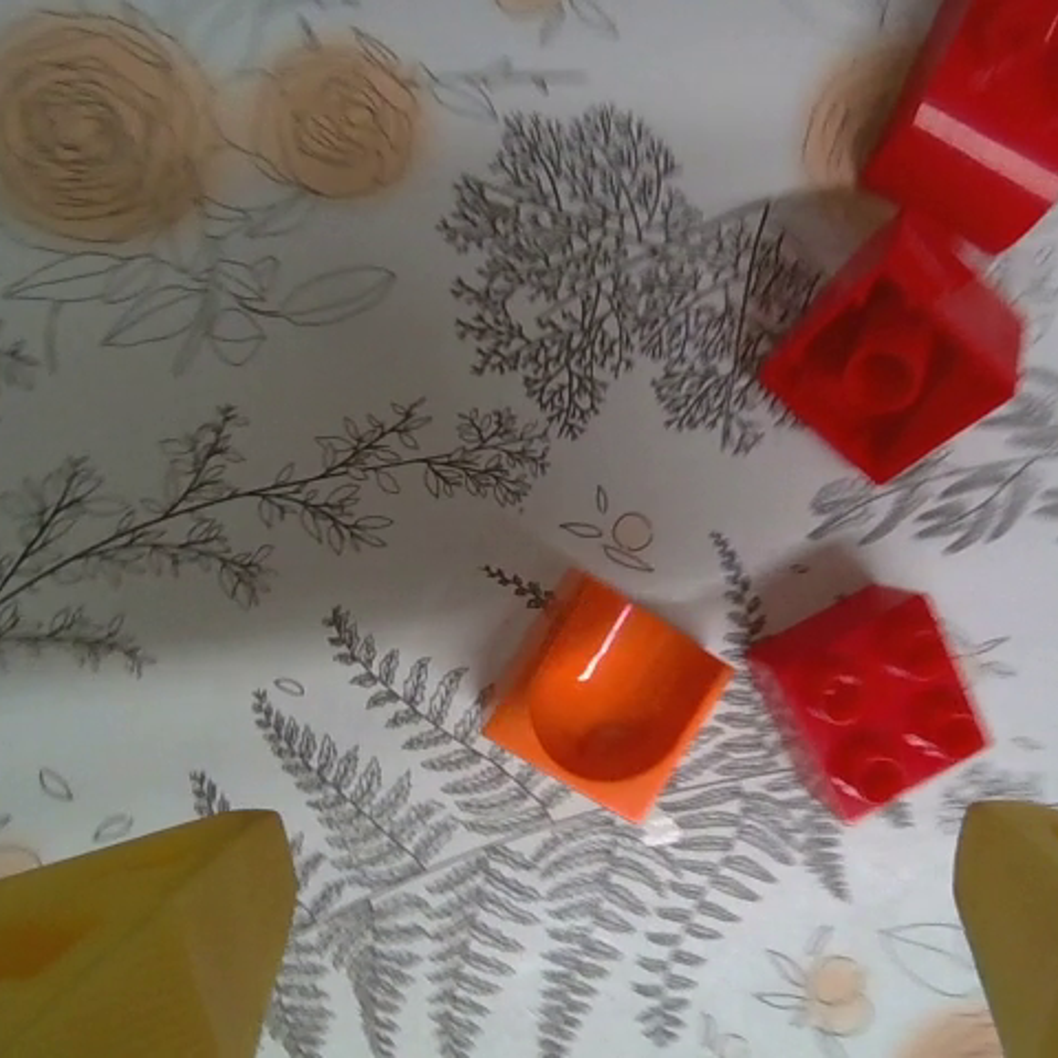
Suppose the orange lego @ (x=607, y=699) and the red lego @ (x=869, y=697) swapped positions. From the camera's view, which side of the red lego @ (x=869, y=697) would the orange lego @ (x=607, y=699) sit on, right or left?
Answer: Right
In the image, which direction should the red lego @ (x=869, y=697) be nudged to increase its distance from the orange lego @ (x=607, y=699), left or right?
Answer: Right
